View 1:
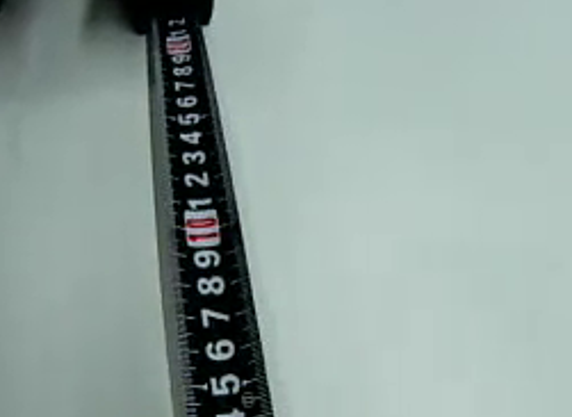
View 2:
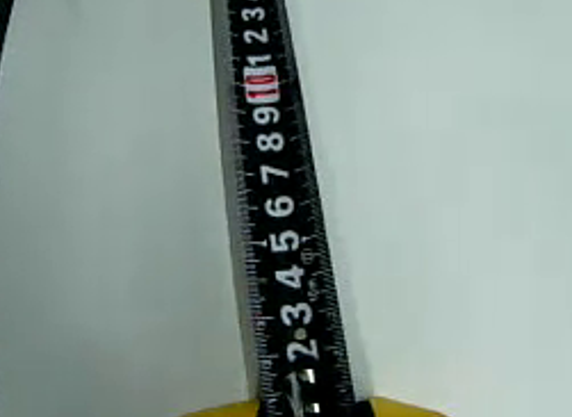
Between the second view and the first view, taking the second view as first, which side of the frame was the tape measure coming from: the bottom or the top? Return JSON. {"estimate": "the top"}
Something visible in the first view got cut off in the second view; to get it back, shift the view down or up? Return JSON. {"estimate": "up"}
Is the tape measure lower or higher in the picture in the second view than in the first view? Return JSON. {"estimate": "higher"}
